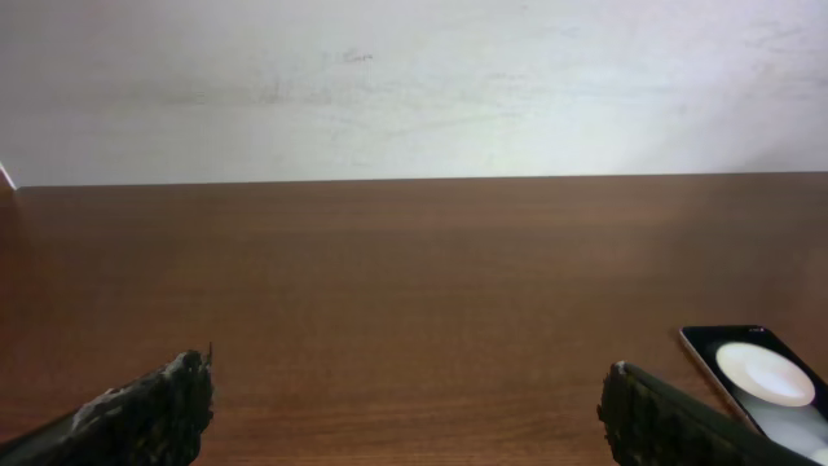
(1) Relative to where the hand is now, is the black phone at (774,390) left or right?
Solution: right
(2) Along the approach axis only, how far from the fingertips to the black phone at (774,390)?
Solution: 5.6 inches
